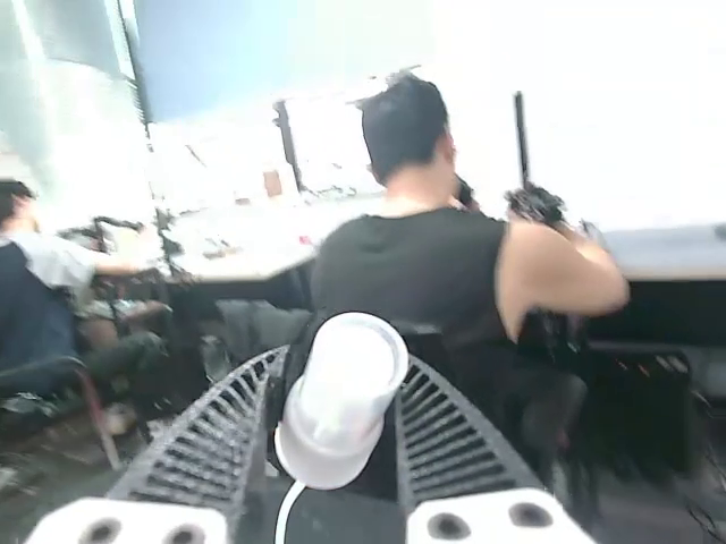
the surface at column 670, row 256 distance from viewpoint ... 156 cm
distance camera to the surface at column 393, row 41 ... 204 cm
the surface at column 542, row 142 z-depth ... 193 cm
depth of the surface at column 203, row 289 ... 198 cm
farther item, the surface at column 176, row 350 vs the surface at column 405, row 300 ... the surface at column 176, row 350
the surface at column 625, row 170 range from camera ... 185 cm
